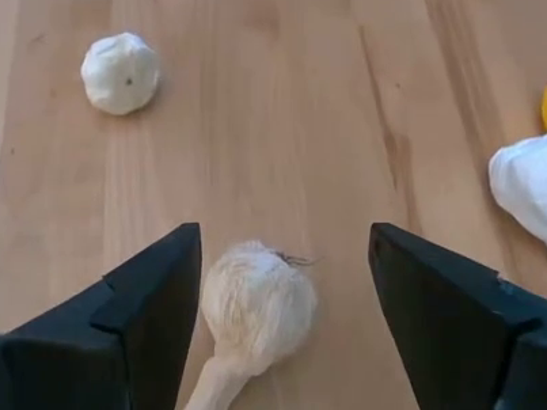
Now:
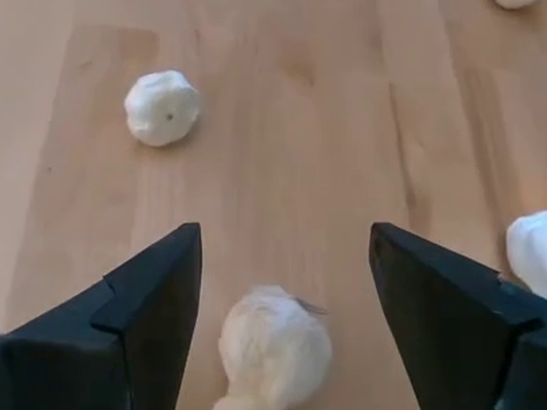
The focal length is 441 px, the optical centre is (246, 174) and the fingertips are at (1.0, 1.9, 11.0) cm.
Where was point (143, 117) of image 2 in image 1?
[101, 85]
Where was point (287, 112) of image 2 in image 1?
[253, 66]
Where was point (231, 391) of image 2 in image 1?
[217, 351]
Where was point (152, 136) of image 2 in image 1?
[114, 104]
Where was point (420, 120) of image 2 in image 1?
[393, 60]
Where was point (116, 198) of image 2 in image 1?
[84, 173]
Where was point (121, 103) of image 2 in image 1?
[77, 73]
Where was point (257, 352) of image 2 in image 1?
[238, 308]
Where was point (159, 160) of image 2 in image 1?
[125, 129]
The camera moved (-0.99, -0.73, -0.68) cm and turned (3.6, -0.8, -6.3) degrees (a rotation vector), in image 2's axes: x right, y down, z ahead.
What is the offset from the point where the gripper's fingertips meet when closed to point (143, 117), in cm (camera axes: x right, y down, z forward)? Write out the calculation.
In image 1: (101, 85)
Lens distortion: small
With the camera's turn undone = (101, 85) rotated by (-3.6, 0.8, 6.3) degrees = (118, 99)
Disparity in x = 118 − 143 = -25 px
Pixels from centre = 118 − 246 = -128 px
Depth = (focal length × move right − pixels from centre × move ahead) ÷ disparity = (441 × (-0.99) − (-128) × (-0.68)) ÷ (-25) = (-436.59 − 87.04) ÷ (-25) = -523.63 ÷ (-25) = 20.9 cm
Right of the camera = (x − centre x) × depth ÷ focal length = (143 − 246) × 20.9 ÷ 441 = -4.9 cm
Down from the camera = (y − centre y) × depth ÷ focal length = (117 − 174) × 20.9 ÷ 441 = -2.7 cm
Offset = (right, down, depth) − fingertips = (-4.9, -2.7, 20.9) − (1.0, 1.9, 11.0) = (-5.9, -4.6, 9.9) cm
Between the fingers? no
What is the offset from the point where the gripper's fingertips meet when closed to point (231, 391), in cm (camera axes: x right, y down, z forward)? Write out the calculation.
In image 1: (217, 351)
Lens distortion: small
With the camera's turn undone = (217, 351) rotated by (-3.6, 0.8, 6.3) degrees = (201, 380)
Disparity in x = 201 − 231 = -30 px
Pixels from centre = 201 − 246 = -45 px
Depth = (focal length × move right − pixels from centre × move ahead) ÷ disparity = (441 × (-0.99) − (-45) × (-0.68)) ÷ (-30) = (-436.59 − 30.6) ÷ (-30) = -467.19 ÷ (-30) = 15.6 cm
Right of the camera = (x − centre x) × depth ÷ focal length = (231 − 246) × 15.6 ÷ 441 = -0.5 cm
Down from the camera = (y − centre y) × depth ÷ focal length = (391 − 174) × 15.6 ÷ 441 = 7.7 cm
Offset = (right, down, depth) − fingertips = (-0.5, 7.7, 15.6) − (1.0, 1.9, 11.0) = (-1.5, 5.8, 4.6) cm
Between the fingers? no
